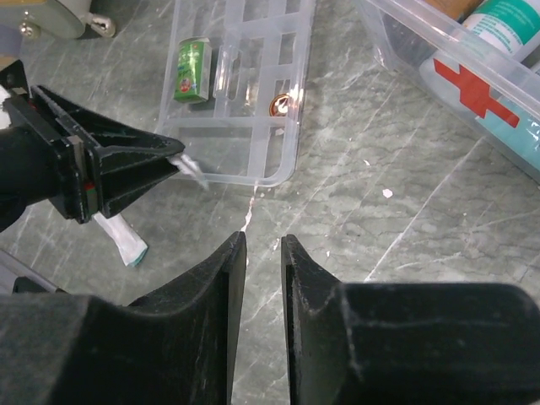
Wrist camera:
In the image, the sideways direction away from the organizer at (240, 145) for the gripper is right.
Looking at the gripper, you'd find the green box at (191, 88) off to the left in this shot.
